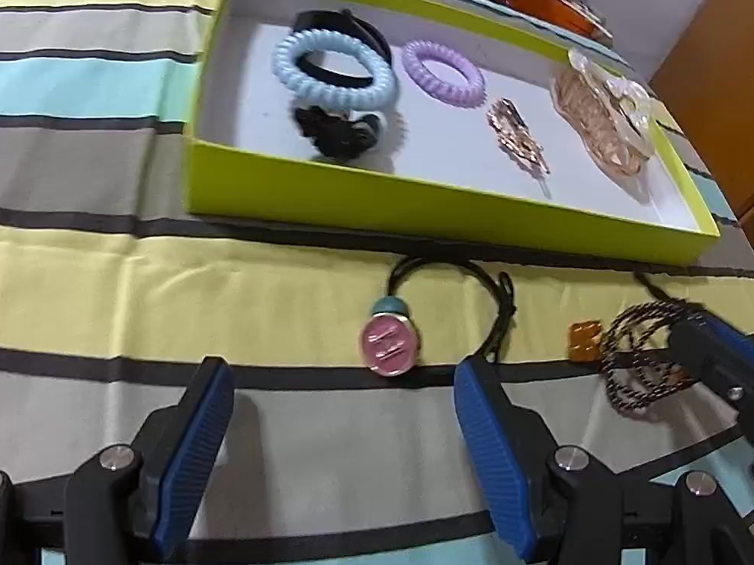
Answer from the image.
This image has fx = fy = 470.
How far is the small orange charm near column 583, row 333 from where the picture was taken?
17.0 centimetres

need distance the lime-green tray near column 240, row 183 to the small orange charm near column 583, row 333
14.4 centimetres

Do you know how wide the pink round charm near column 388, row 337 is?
1.9 centimetres

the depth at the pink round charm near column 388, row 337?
14.3 centimetres

